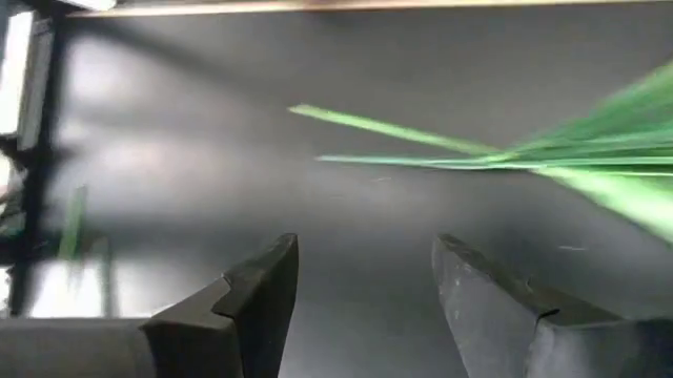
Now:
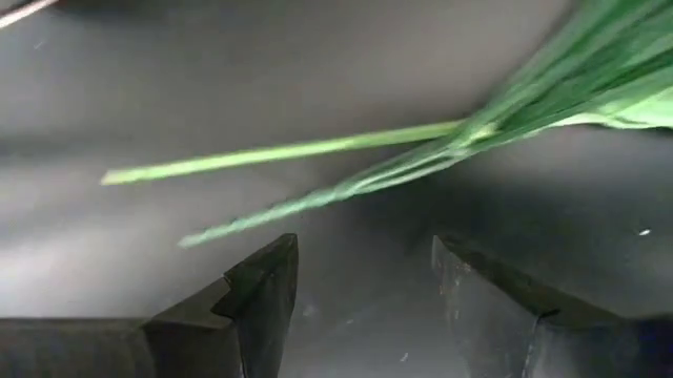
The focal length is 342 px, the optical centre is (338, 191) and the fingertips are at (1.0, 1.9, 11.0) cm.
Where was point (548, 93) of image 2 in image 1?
[560, 147]
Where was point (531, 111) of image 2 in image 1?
[543, 154]
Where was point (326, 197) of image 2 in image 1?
[406, 161]
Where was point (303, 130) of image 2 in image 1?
[412, 123]
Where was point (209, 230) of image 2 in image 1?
[339, 156]
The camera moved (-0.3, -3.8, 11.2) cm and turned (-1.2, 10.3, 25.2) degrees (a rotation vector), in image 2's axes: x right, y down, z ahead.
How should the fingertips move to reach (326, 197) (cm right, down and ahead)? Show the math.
Match in image 1: (406, 161)
Lens distortion: small
Corrected for the turn = (406, 161) rotated by (1.2, -10.3, -25.2) degrees = (325, 142)
Disparity in y = 142 - 197 = -55 px
Pixels from centre = 142 - 191 = -49 px
Depth = (focal length * move down - pixels from centre * move ahead) / disparity = (342 * (-3.8) - (-49) * 11.2) / (-55) = (-1299.6 - (-548.8)) / (-55) = -750.8 / (-55) = 13.7 cm
Right of the camera = (x - centre x) * depth / focal length = (326 - 338) * 13.7 / 342 = -0.5 cm
Down from the camera = (y - centre y) * depth / focal length = (197 - 191) * 13.7 / 342 = 0.2 cm
From the fingertips = (right, down, depth) - fingertips = (-0.5, 0.2, 13.7) - (1.0, 1.9, 11.0) = (-1.5, -1.7, 2.7) cm
Between the fingers? no
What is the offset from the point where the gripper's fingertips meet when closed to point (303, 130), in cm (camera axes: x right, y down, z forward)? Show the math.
Match in image 1: (412, 123)
Lens distortion: small
Corrected for the turn = (412, 123) rotated by (1.2, -10.3, -25.2) degrees = (315, 105)
Disparity in y = 105 - 130 = -25 px
Pixels from centre = 105 - 191 = -86 px
Depth = (focal length * move down - pixels from centre * move ahead) / disparity = (342 * (-3.8) - (-86) * 11.2) / (-25) = (-1299.6 - (-963.2)) / (-25) = -336.4 / (-25) = 13.5 cm
Right of the camera = (x - centre x) * depth / focal length = (303 - 338) * 13.5 / 342 = -1.4 cm
Down from the camera = (y - centre y) * depth / focal length = (130 - 191) * 13.5 / 342 = -2.4 cm
From the fingertips = (right, down, depth) - fingertips = (-1.4, -2.4, 13.5) - (1.0, 1.9, 11.0) = (-2.4, -4.3, 2.5) cm
Between the fingers? no
